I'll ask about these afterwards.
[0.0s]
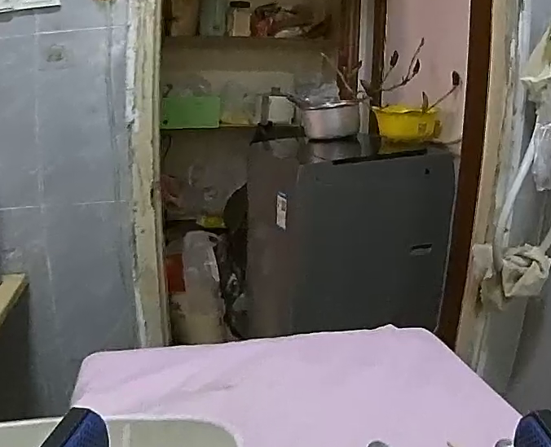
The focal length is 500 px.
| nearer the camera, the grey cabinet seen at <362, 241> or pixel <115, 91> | pixel <115, 91> |
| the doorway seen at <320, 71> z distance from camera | 2.20 metres |
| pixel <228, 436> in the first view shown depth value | 0.28 metres |
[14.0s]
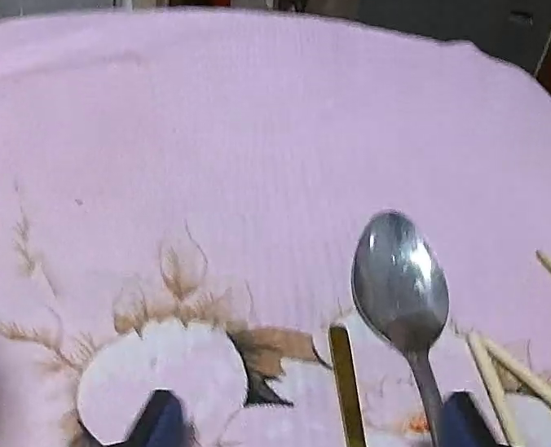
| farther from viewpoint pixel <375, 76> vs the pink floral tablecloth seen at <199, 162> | pixel <375, 76> |
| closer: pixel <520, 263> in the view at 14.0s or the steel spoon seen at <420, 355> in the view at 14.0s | the steel spoon seen at <420, 355> in the view at 14.0s |
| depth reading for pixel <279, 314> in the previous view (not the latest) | 1.51 metres |
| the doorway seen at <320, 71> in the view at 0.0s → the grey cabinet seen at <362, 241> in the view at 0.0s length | 1.12 metres |
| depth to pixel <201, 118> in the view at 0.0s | 1.97 metres |
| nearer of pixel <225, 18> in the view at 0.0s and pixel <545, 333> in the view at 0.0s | pixel <545, 333> in the view at 0.0s |
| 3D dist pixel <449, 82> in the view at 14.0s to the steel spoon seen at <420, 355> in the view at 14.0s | 0.23 metres |
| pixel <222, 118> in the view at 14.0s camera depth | 0.25 metres |
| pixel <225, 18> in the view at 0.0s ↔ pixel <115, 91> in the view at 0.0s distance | 1.38 metres |
